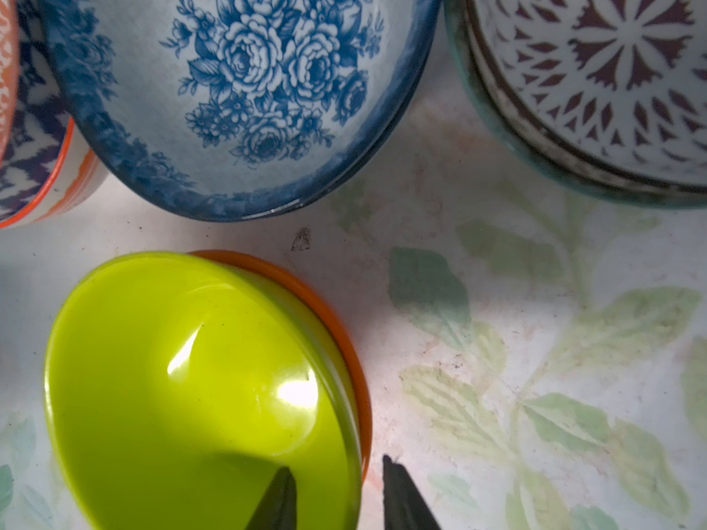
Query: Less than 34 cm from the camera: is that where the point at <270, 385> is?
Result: Yes
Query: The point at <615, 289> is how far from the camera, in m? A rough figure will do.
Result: Approx. 0.15 m
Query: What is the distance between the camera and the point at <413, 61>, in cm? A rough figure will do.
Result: Approx. 9 cm
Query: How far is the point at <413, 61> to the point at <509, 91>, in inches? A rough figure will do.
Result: Approx. 1 in
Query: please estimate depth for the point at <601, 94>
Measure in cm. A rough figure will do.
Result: Approx. 12 cm
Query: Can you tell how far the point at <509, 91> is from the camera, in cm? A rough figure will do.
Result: Approx. 9 cm
